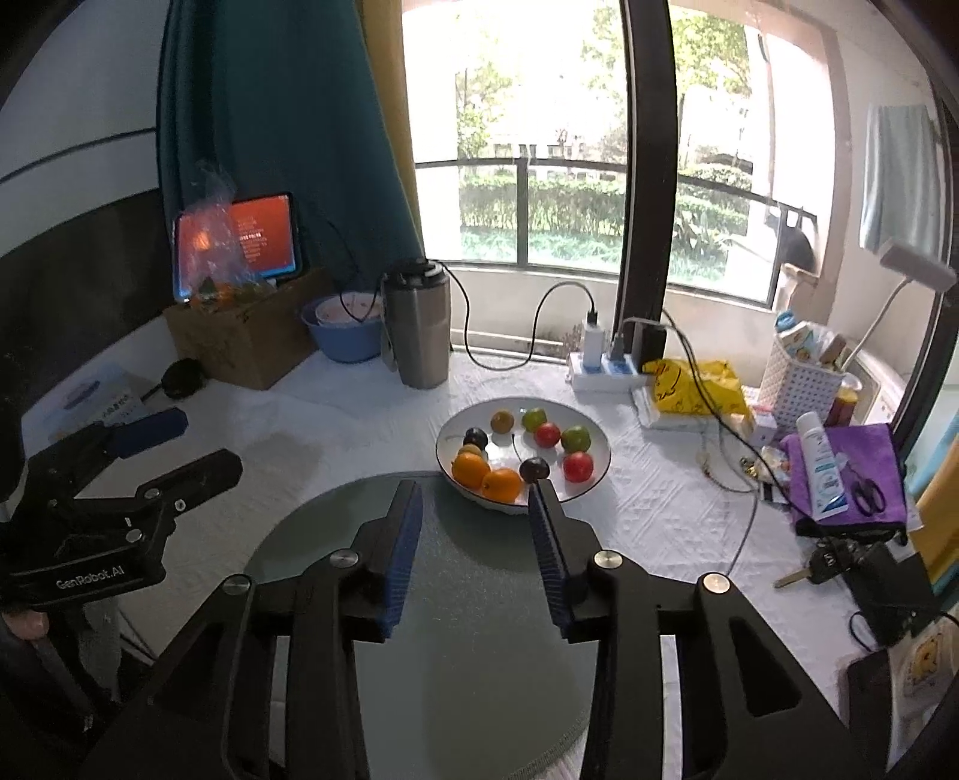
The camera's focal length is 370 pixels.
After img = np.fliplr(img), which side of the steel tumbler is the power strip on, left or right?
left
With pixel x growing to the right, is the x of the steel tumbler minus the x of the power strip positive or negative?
negative
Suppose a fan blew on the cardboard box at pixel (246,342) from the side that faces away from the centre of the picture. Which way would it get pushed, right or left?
right
